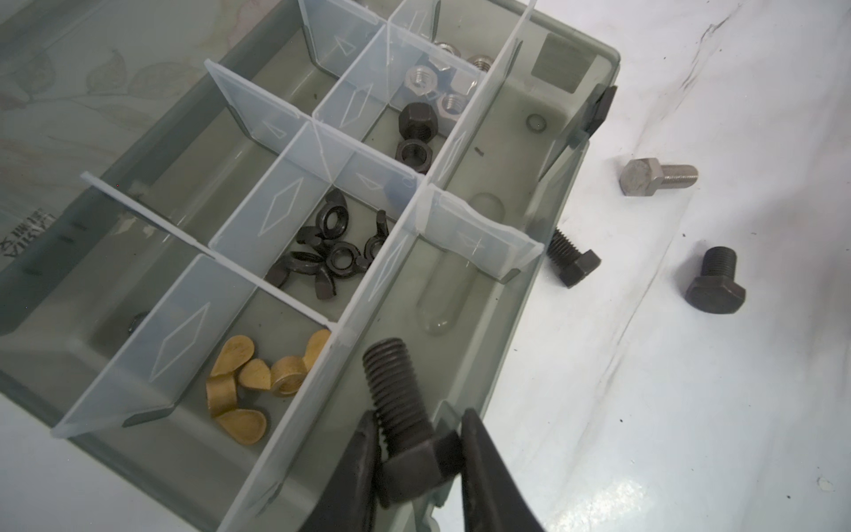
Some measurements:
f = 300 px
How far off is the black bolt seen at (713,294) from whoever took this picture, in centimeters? 18.2 centimeters
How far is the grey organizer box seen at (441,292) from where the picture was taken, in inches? 7.1 inches
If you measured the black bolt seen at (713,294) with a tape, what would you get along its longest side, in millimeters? 39 millimeters
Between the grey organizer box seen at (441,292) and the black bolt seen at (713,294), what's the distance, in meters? 0.166 meters
